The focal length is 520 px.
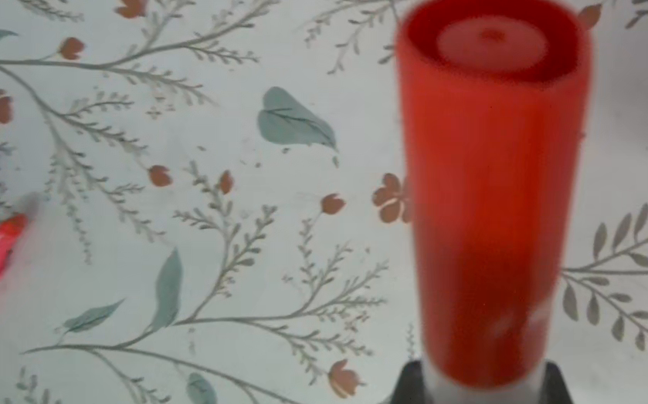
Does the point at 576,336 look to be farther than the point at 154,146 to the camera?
No

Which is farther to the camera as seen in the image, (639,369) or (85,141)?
(85,141)

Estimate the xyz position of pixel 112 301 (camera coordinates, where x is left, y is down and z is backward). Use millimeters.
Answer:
(73, 31, -237)

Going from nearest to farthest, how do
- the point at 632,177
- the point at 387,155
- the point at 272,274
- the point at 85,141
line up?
the point at 632,177, the point at 387,155, the point at 272,274, the point at 85,141

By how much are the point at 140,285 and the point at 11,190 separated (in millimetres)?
69

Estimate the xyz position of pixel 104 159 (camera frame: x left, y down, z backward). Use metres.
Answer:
(0.079, -0.018, -0.232)

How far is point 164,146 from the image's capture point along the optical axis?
8.63 inches

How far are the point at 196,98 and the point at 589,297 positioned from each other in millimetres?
154

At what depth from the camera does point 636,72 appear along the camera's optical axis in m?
0.136

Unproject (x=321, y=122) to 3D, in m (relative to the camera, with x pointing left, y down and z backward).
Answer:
(0.000, -0.026, -0.188)

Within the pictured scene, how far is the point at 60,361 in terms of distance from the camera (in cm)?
25.1

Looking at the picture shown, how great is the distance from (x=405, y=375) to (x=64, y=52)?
0.200 meters

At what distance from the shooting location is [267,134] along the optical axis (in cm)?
19.8

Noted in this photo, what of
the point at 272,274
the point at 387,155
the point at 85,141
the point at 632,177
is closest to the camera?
the point at 632,177

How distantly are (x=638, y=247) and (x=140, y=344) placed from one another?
183mm

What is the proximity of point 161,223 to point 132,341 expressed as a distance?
0.043 meters

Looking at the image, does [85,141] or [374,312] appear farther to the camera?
[85,141]

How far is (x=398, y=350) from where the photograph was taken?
0.606 ft

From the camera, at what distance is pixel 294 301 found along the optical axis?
0.201 m

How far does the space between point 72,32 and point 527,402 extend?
228 mm

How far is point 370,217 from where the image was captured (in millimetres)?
184

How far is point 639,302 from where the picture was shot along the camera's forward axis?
14.5cm

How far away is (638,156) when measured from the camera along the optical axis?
5.48 inches
